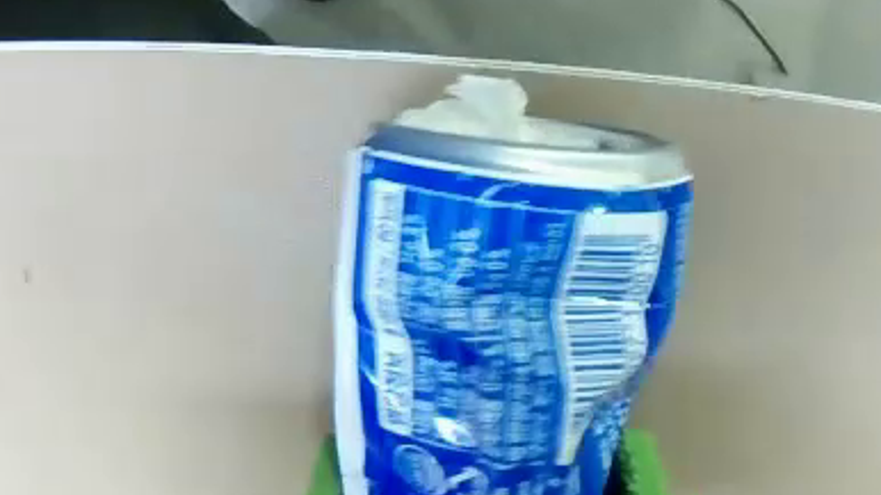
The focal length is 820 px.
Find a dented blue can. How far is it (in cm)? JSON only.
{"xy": [510, 368], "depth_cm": 11.1}
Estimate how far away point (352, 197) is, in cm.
11.6
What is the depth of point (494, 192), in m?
0.11
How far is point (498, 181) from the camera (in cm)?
10.6
